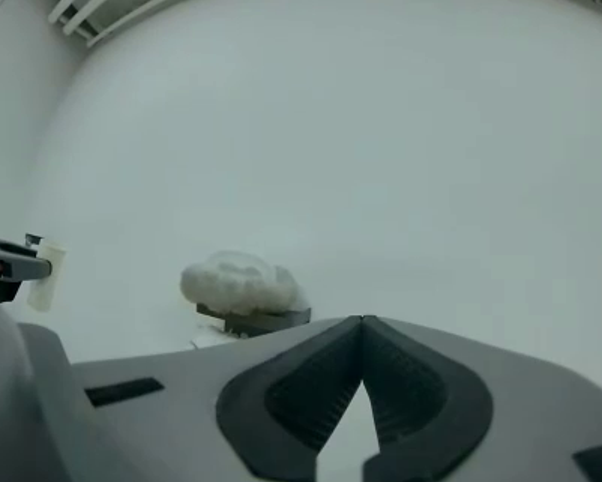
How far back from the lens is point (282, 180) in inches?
around 17.4 inches

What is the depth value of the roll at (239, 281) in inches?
around 13.1 inches

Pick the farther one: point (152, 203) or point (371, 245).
point (152, 203)

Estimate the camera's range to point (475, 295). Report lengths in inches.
around 11.9 inches

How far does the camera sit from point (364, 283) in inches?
around 14.5 inches

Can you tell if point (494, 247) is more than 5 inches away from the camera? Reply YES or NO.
YES

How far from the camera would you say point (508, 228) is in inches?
around 11.4 inches

